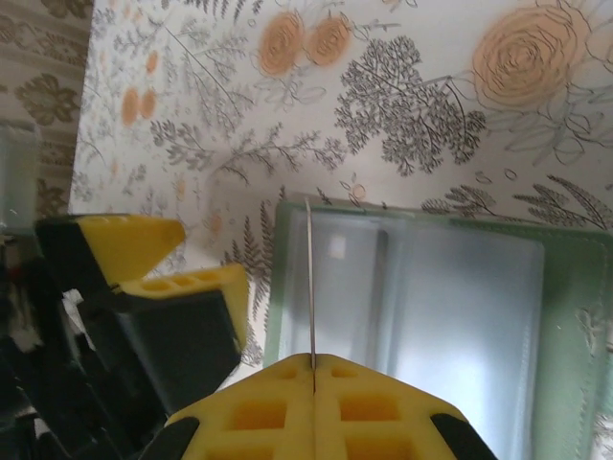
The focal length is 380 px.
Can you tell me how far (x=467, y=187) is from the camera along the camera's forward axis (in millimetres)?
160

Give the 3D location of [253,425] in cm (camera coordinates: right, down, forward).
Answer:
(-1.1, 3.8, 7.2)

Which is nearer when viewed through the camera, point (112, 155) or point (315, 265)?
point (315, 265)

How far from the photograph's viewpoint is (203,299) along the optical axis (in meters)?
0.143

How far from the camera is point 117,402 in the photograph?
13.4 centimetres

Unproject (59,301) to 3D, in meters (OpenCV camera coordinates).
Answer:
(-0.112, 0.032, 0.166)

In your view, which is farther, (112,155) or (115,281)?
(112,155)

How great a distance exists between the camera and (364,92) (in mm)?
195

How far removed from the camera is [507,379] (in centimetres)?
14.7

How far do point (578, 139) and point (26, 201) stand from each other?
208 millimetres

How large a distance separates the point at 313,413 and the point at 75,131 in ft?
2.003

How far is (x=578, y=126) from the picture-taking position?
134mm

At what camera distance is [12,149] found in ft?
0.433

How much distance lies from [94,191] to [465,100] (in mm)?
420

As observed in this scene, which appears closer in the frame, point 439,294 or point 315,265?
point 439,294

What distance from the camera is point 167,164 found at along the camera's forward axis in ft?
1.069

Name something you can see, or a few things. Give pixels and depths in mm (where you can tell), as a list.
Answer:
- printed table [402, 96]: 181 mm
- credit card [309, 278]

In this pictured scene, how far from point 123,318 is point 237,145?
165 millimetres
